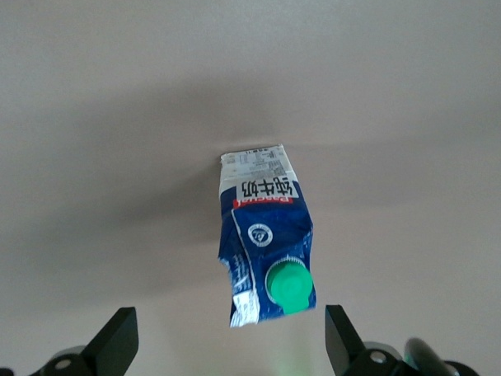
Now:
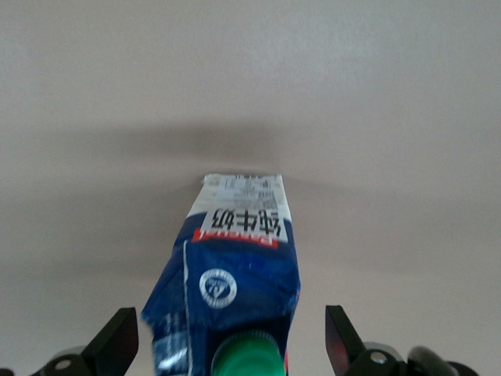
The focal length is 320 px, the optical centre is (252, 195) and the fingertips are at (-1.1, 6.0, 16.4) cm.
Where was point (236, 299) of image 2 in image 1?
[273, 239]
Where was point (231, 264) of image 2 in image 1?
[265, 218]
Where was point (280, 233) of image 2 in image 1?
[292, 192]
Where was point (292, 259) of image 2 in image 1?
[304, 208]
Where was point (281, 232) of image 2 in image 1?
[293, 191]
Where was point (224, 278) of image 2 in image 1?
[263, 228]
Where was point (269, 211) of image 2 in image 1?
[281, 177]
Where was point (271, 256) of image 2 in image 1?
[290, 208]
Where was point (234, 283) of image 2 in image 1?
[269, 230]
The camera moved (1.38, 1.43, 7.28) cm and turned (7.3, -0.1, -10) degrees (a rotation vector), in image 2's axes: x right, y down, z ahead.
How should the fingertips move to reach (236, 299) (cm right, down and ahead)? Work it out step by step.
In image 1: (273, 239)
Lens distortion: small
With the camera's turn undone = (273, 239) rotated by (-7.3, 0.1, 10) degrees = (262, 284)
Shift in x = 262 - 236 = 26 px
Pixels from centre = 262 - 252 = 10 px
Depth = (focal length * move right - pixels from centre * move ahead) / shift = (320 * 1.38 - 10 * 7.28) / 26 = (441.6 - 72.8) / 26 = 368.8 / 26 = 14.2 cm
Right of the camera = (x - centre x) * depth / focal length = (236 - 252) * 14.2 / 320 = -0.7 cm
Down from the camera = (y - centre y) * depth / focal length = (299 - 195) * 14.2 / 320 = 4.6 cm
Offset = (right, down, depth) - fingertips = (-0.7, 4.6, 14.2) - (-1.1, 6.0, 16.4) = (0.4, -1.4, -2.2) cm
Between the fingers? maybe
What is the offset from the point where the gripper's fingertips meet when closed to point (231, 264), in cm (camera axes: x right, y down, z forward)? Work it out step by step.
In image 1: (265, 218)
Lens distortion: small
With the camera's turn undone = (265, 218) rotated by (-7.3, 0.1, 10) degrees = (258, 261)
Shift in x = 258 - 231 = 27 px
Pixels from centre = 258 - 252 = 6 px
Depth = (focal length * move right - pixels from centre * move ahead) / shift = (320 * 1.38 - 6 * 7.28) / 27 = (441.6 - 43.68) / 27 = 397.92 / 27 = 14.7 cm
Right of the camera = (x - centre x) * depth / focal length = (231 - 252) * 14.7 / 320 = -1.0 cm
Down from the camera = (y - centre y) * depth / focal length = (264 - 195) * 14.7 / 320 = 3.2 cm
Offset = (right, down, depth) - fingertips = (-1.0, 3.2, 14.7) - (-1.1, 6.0, 16.4) = (0.1, -2.8, -1.7) cm
Between the fingers? no
